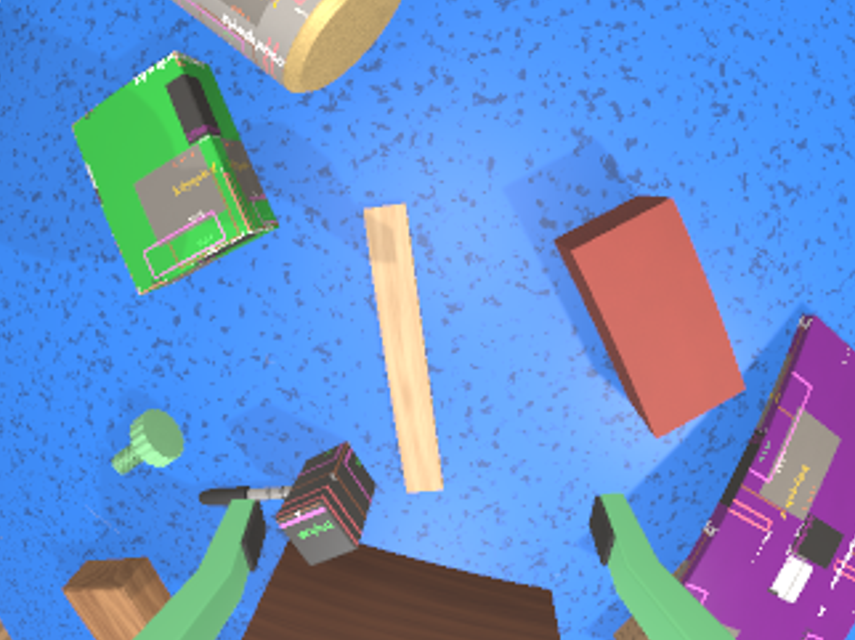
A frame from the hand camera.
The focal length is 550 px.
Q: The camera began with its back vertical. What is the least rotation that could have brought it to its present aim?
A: 76 degrees.
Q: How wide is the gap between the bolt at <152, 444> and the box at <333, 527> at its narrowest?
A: 64 mm.
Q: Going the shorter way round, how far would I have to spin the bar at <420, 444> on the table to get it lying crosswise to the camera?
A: 83 degrees.
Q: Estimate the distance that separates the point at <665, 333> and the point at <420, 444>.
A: 123 mm.
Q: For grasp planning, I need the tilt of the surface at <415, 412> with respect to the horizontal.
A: 0 degrees.
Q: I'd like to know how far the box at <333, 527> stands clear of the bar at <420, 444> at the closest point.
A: 15 mm.
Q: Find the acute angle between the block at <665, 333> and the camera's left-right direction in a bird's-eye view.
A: 61 degrees.
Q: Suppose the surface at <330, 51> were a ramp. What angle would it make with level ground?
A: 90 degrees.
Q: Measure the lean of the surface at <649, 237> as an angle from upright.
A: 90 degrees.
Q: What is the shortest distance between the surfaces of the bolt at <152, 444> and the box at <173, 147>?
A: 66 mm.
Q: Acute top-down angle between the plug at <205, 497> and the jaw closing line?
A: 10 degrees.
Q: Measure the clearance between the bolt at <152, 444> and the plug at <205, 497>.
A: 25 mm.
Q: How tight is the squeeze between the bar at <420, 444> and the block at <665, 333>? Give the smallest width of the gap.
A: 61 mm.
